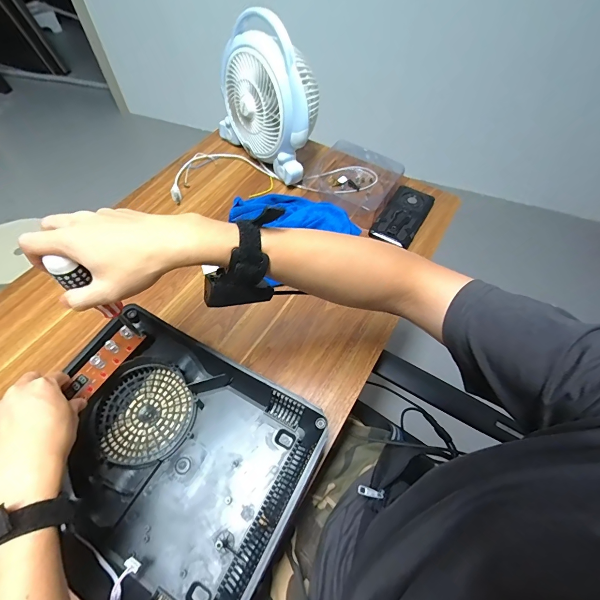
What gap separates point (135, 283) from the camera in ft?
0.972

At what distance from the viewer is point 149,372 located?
483 millimetres

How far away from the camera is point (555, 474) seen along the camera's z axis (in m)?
0.237

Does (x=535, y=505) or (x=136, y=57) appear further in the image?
(x=136, y=57)

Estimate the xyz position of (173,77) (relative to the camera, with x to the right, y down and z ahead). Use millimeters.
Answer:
(-736, -1295, 1942)

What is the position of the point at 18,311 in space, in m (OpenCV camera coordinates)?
(-0.461, 0.019, 0.546)

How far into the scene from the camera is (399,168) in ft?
2.430

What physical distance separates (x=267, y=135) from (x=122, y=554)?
702 mm

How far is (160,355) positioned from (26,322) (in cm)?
24.8

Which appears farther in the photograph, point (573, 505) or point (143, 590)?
point (143, 590)

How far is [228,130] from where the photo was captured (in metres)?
0.789

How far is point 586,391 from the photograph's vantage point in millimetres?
243

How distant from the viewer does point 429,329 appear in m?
0.349

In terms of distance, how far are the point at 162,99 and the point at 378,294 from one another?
236.1 cm

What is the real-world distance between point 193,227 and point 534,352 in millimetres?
307

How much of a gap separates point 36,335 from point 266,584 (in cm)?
51.7

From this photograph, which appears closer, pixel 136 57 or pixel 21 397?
pixel 21 397

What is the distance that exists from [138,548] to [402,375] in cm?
45.2

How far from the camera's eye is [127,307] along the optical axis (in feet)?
1.611

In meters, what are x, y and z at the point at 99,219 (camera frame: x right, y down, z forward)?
(-0.180, -0.072, 0.300)

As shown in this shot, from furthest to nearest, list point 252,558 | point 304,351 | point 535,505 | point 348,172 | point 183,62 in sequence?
point 183,62 → point 348,172 → point 304,351 → point 252,558 → point 535,505

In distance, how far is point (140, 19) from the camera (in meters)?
1.749

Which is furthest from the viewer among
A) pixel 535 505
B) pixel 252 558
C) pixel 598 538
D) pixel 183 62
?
pixel 183 62
